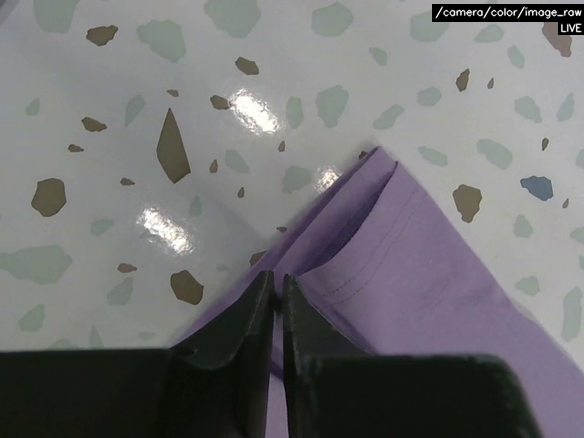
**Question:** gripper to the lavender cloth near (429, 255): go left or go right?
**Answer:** right

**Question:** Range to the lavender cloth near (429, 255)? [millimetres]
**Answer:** 178 mm

